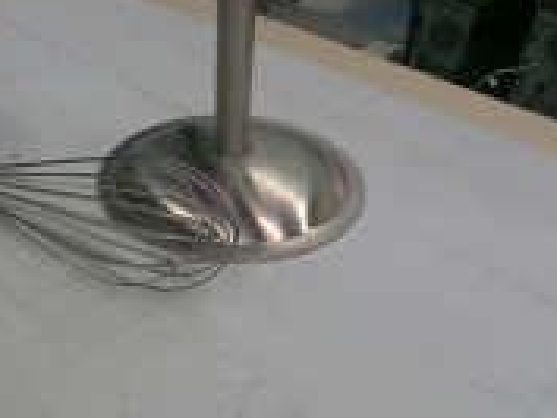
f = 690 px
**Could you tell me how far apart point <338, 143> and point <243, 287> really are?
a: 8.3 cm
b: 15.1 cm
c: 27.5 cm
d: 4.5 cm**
b

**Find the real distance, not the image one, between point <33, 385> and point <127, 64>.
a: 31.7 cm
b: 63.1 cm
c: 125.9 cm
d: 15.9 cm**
a

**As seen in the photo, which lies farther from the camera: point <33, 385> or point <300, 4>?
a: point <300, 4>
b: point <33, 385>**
a

